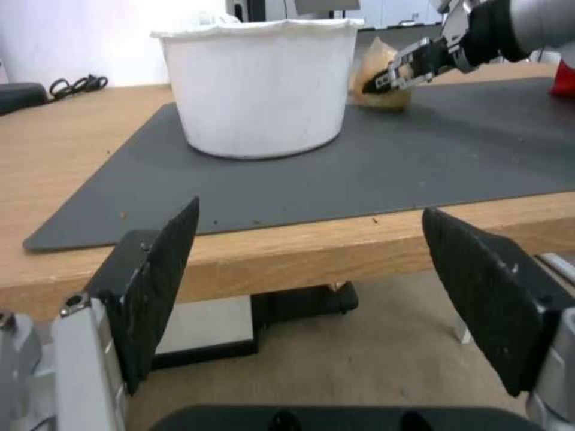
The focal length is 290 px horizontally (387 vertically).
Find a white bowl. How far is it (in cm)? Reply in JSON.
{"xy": [260, 87], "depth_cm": 26.3}
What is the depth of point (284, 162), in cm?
29.2
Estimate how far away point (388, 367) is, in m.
1.063
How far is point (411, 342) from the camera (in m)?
1.134
